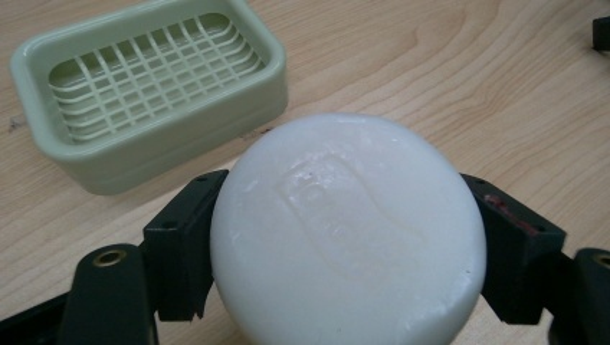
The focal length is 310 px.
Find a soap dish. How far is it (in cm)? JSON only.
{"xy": [147, 92], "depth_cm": 16.6}
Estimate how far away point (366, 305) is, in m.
0.06
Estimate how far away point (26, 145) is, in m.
0.16
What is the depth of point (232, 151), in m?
0.17
